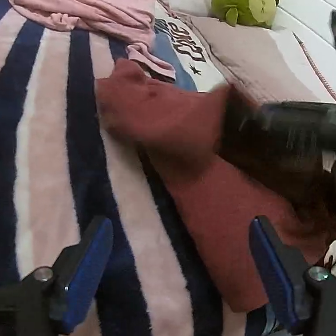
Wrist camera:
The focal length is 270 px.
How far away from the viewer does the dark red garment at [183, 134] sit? approximately 20.5 cm
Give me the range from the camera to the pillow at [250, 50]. approximately 63.5 cm
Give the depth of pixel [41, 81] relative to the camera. approximately 23.8 cm
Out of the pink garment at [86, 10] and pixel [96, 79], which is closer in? pixel [96, 79]
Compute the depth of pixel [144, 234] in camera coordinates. approximately 19.0 cm
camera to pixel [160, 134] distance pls approximately 21.0 cm
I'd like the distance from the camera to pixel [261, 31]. approximately 77.4 cm
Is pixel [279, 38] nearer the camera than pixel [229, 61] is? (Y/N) N
